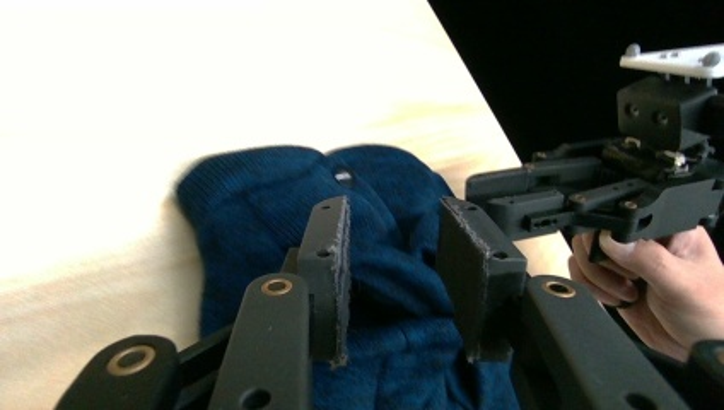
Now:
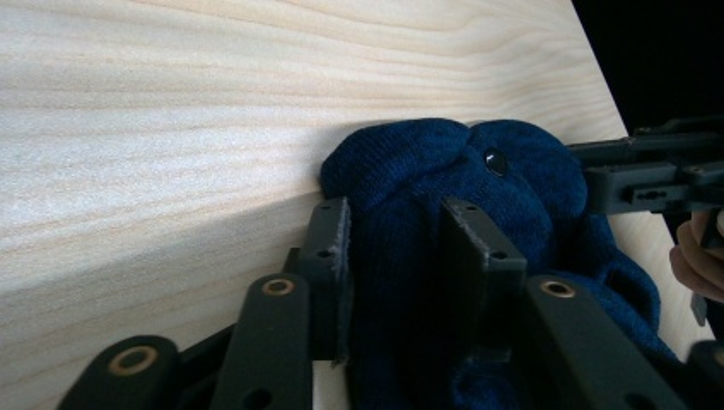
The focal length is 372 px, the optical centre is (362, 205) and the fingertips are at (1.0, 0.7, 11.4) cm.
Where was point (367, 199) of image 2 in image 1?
[206, 206]
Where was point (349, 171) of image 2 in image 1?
[193, 187]
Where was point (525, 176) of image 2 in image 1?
[373, 189]
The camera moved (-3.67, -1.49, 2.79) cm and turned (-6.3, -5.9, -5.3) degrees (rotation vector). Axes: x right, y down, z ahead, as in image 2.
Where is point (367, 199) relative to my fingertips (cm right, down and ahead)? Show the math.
Match in image 1: (206, 206)
Lens distortion: small
With the camera's turn undone = (206, 206) rotated by (6.3, 5.9, 5.3) degrees = (251, 153)
Parallax in x = 251 - 367 = -116 px
Pixels from centre = 251 - 362 = -111 px
Depth = (focal length · move right - pixels from centre · move ahead) / parallax = (372 · (-3.67) - (-111) · 2.79) / (-116) = (-1365.24 - (-309.69)) / (-116) = -1055.55 / (-116) = 9.1 cm
Right of the camera = (x - centre x) · depth / focal length = (367 - 362) · 9.1 / 372 = 0.1 cm
Down from the camera = (y - centre y) · depth / focal length = (199 - 205) · 9.1 / 372 = -0.1 cm
From the fingertips = (right, down, depth) - fingertips = (0.1, -0.1, 9.1) - (1.0, 0.7, 11.4) = (-0.9, -0.8, -2.3) cm
Would the fingertips close on that exact spot? maybe
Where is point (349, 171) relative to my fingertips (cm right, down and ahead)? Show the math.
Match in image 1: (193, 187)
Lens distortion: small
With the camera's turn undone = (193, 187) rotated by (6.3, 5.9, 5.3) degrees = (240, 134)
Parallax in x = 240 - 349 = -109 px
Pixels from centre = 240 - 362 = -122 px
Depth = (focal length · move right - pixels from centre · move ahead) / parallax = (372 · (-3.67) - (-122) · 2.79) / (-109) = (-1365.24 - (-340.38)) / (-109) = -1024.86 / (-109) = 9.4 cm
Right of the camera = (x - centre x) · depth / focal length = (349 - 362) · 9.4 / 372 = -0.3 cm
Down from the camera = (y - centre y) · depth / focal length = (171 - 205) · 9.4 / 372 = -0.9 cm
From the fingertips = (right, down, depth) - fingertips = (-0.3, -0.9, 9.4) - (1.0, 0.7, 11.4) = (-1.3, -1.6, -2.0) cm
Would the fingertips close on that exact spot? no
